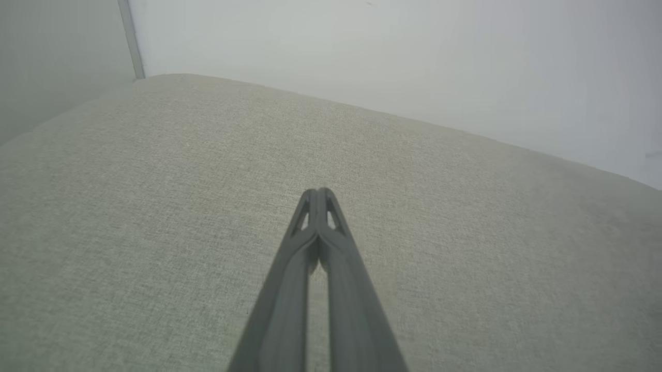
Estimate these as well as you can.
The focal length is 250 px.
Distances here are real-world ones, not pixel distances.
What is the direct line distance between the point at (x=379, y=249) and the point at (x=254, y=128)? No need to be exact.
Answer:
About 0.22 meters.
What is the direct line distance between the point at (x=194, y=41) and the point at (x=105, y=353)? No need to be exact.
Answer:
About 0.69 meters.
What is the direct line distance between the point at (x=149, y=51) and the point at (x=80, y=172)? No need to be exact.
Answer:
About 0.59 meters.
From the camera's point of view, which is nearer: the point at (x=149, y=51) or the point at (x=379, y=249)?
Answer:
The point at (x=379, y=249).
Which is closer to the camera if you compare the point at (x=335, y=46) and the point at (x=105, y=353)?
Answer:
The point at (x=105, y=353).
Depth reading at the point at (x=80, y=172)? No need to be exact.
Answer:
About 0.22 meters.
